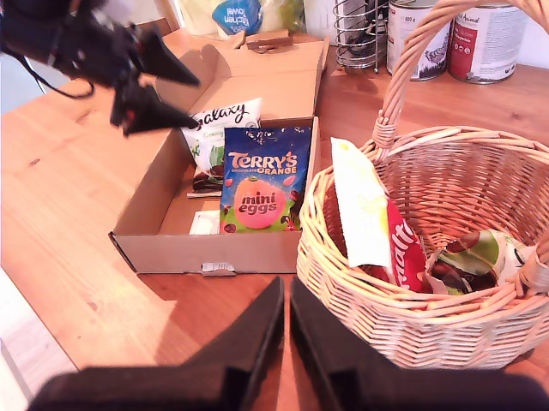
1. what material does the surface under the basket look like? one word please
wood
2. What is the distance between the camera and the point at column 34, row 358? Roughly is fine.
15 inches
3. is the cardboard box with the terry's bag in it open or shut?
open, lid flipped back
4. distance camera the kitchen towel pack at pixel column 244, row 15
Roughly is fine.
31 inches
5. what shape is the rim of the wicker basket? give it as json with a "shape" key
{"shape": "round"}
